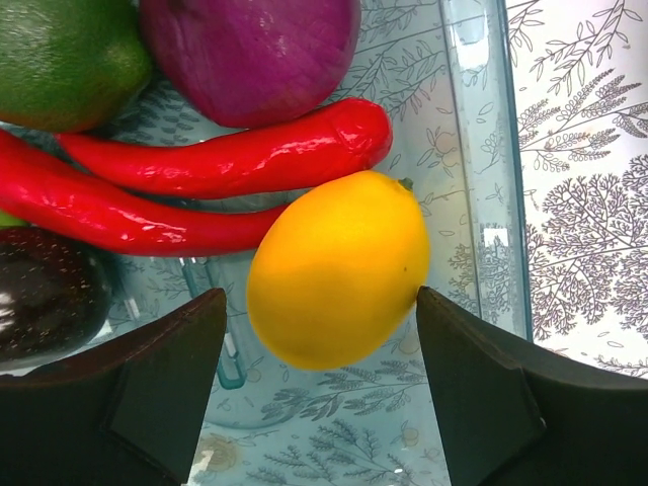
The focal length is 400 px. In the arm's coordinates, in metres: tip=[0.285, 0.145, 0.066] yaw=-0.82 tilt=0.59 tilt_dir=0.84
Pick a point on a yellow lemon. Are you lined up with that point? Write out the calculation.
Yellow lemon: pixel (338, 272)
Spot straight below the gripper: (320, 298)
Gap right in the image: about 0.007 m
Gap up in the image: about 0.013 m
Image right, in the arm's axes = (cos(yaw), sin(yaw)) = (cos(-0.82), sin(-0.82)) = (0.682, -0.731)
Image up, in the arm's axes = (-sin(yaw), cos(yaw)) = (0.731, 0.682)
Move = gap right * image right + gap up * image up = 0.007 * (0.682, -0.731) + 0.013 * (0.731, 0.682) = (0.014, 0.004) m
Goal = tip + move = (0.285, 0.145) + (0.014, 0.004) = (0.299, 0.149) m
Length of the move = sqrt(0.014^2 + 0.004^2) = 0.015 m
Lined up (within 0.02 m)? 0.015 < 0.02, so yes
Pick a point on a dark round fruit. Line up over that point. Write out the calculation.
Dark round fruit: pixel (55, 289)
Spot straight below the gripper: (320, 298)
Gap right in the image: about -0.108 m
Gap up in the image: about -0.001 m
Image right, in the arm's axes = (cos(yaw), sin(yaw)) = (cos(-0.82), sin(-0.82)) = (0.682, -0.731)
Image up, in the arm's axes = (-sin(yaw), cos(yaw)) = (0.731, 0.682)
Move = gap right * image right + gap up * image up = -0.108 * (0.682, -0.731) + (-0.001) * (0.731, 0.682) = (-0.074, 0.078) m
Goal = tip + move = (0.285, 0.145) + (-0.074, 0.078) = (0.211, 0.223) m
Length of the move = sqrt((-0.074)^2 + 0.078^2) = 0.108 m
Lined up to begin with (within 0.02 m)? 0.108 >= 0.02, so no
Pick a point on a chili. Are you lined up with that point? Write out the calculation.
Chili: pixel (305, 152)
Spot straight below the gripper: (320, 298)
Gap right in the image: about -0.006 m
Gap up in the image: about 0.052 m
Image right, in the arm's axes = (cos(yaw), sin(yaw)) = (cos(-0.82), sin(-0.82)) = (0.682, -0.731)
Image up, in the arm's axes = (-sin(yaw), cos(yaw)) = (0.731, 0.682)
Move = gap right * image right + gap up * image up = -0.006 * (0.682, -0.731) + 0.052 * (0.731, 0.682) = (0.034, 0.040) m
Goal = tip + move = (0.285, 0.145) + (0.034, 0.040) = (0.319, 0.185) m
Length of the move = sqrt(0.034^2 + 0.040^2) = 0.052 m
Lined up (within 0.02 m)? 0.052 >= 0.02, so no
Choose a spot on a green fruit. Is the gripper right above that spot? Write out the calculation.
Green fruit: pixel (75, 60)
Spot straight below the gripper: (320, 298)
Gap right in the image: about -0.079 m
Gap up in the image: about 0.082 m
Image right, in the arm's axes = (cos(yaw), sin(yaw)) = (cos(-0.82), sin(-0.82)) = (0.682, -0.731)
Image up, in the arm's axes = (-sin(yaw), cos(yaw)) = (0.731, 0.682)
Move = gap right * image right + gap up * image up = -0.079 * (0.682, -0.731) + 0.082 * (0.731, 0.682) = (0.006, 0.114) m
Goal = tip + move = (0.285, 0.145) + (0.006, 0.114) = (0.291, 0.259) m
Length of the move = sqrt(0.006^2 + 0.114^2) = 0.114 m
Lined up (within 0.02 m)? 0.114 >= 0.02, so no
